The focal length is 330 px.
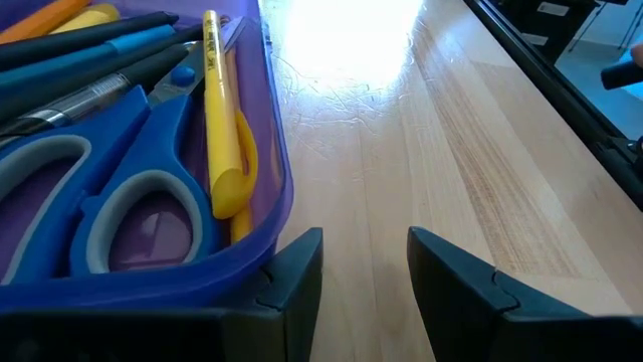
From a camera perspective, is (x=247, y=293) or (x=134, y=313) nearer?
(x=134, y=313)

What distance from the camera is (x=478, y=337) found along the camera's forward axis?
0.203 ft

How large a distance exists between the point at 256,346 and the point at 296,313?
23 millimetres

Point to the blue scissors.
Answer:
(95, 197)

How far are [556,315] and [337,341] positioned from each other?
67mm

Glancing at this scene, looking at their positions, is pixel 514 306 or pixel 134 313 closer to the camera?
pixel 134 313

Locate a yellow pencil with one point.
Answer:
[219, 121]

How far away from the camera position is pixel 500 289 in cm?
6.4

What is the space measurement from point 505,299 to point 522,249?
0.342 ft

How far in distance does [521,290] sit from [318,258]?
0.048 metres

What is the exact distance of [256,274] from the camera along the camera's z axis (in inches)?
2.80

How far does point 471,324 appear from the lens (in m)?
0.064

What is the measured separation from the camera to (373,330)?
0.109 m

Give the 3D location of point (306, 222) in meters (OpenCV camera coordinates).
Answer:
(-0.007, 0.015, 0.132)

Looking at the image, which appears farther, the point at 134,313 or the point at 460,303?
the point at 460,303

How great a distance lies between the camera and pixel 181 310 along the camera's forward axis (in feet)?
0.117

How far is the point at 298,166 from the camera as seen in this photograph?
0.155 metres

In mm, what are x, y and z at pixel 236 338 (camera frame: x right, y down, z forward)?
(-10, 18, 38)

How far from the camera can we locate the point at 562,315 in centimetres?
5.4
